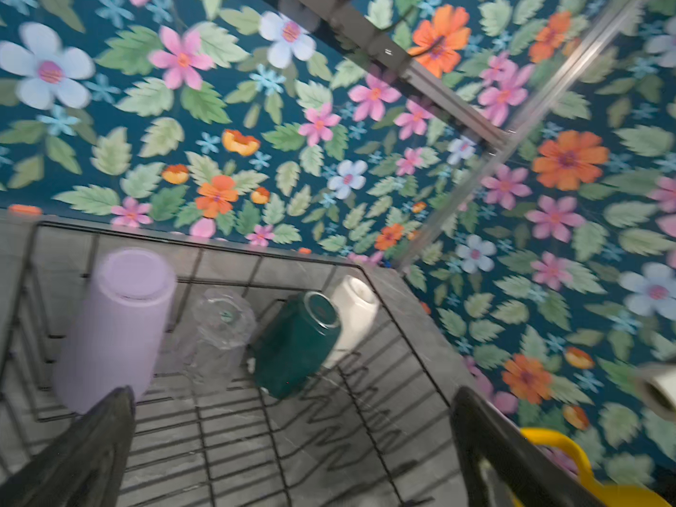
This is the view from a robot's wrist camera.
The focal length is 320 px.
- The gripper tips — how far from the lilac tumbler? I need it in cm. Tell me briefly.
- The separation between the fingertips and the lilac tumbler measures 20.9 cm.
